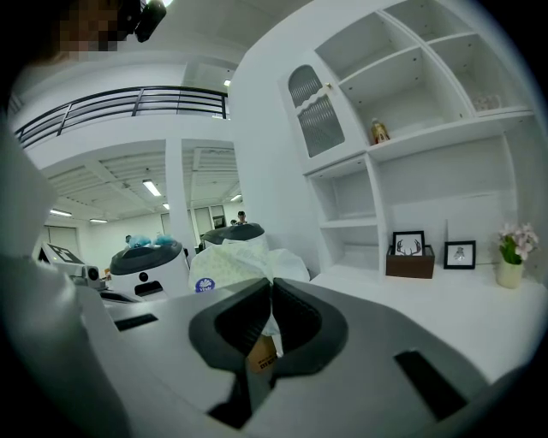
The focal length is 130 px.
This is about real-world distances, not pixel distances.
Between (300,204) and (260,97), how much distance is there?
1299 mm

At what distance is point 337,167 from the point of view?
0.476 metres

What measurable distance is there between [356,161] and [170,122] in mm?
2233

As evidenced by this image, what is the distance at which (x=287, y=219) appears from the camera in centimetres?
114.2

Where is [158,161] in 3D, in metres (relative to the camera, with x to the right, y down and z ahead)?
(-2.259, -1.088, 1.904)

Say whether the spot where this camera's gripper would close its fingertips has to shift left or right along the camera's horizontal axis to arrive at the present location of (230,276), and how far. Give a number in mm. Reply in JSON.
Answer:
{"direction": "left", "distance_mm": 42}

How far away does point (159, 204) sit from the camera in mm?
3865

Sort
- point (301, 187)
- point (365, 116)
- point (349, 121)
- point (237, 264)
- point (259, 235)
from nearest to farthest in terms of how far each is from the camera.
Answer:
point (237, 264) < point (349, 121) < point (365, 116) < point (301, 187) < point (259, 235)

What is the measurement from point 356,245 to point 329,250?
0.205 meters

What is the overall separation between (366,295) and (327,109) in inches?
29.29

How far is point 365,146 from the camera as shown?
362mm

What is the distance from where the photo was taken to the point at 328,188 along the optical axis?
2.211 ft

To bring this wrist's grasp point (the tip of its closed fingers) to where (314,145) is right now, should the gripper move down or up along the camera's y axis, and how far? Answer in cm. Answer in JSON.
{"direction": "up", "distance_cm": 36.8}

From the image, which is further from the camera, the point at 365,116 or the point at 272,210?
the point at 272,210

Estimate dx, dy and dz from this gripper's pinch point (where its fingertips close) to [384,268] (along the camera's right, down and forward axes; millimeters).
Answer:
(433, 147, 289)

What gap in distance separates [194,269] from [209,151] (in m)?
2.605

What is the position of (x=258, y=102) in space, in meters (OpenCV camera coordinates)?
(-0.188, -1.307, 1.180)

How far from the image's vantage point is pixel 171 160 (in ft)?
4.276

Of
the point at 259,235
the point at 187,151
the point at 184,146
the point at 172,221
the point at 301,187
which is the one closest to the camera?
the point at 301,187

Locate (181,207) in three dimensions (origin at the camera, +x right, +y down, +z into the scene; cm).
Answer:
(-113.7, -11.5, 137.1)

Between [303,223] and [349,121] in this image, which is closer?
[349,121]

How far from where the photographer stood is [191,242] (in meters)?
1.412

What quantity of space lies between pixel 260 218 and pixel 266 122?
104.5cm

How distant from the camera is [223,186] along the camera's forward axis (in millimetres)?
4106

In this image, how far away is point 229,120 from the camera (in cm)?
179.8

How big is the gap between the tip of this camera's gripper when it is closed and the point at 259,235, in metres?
0.989
